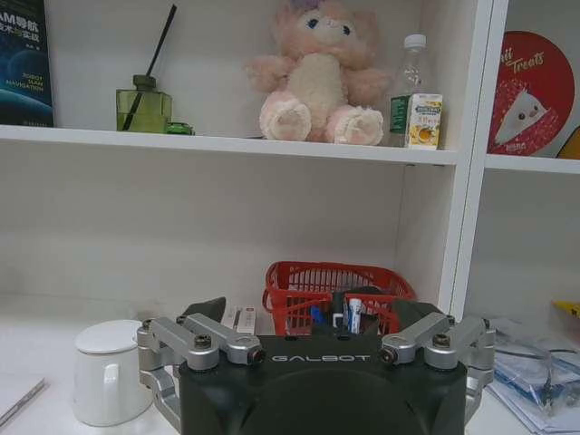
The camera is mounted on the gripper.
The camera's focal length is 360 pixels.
Input: What's the depth of pixel (240, 246) in this frame in cm? No need to be exact. Say it as you would aloud.
Output: seventy-two centimetres
Input: What distance separates the white cup at (107, 372) from the camera in cm? No need to be exact. Say it as you would aloud.
Output: thirty-eight centimetres
Input: Please tell me the depth of pixel (566, 340) as seen from the camera. Report lengths in cm. No need to be exact. Say it as you would aloud.
Output: sixty-eight centimetres
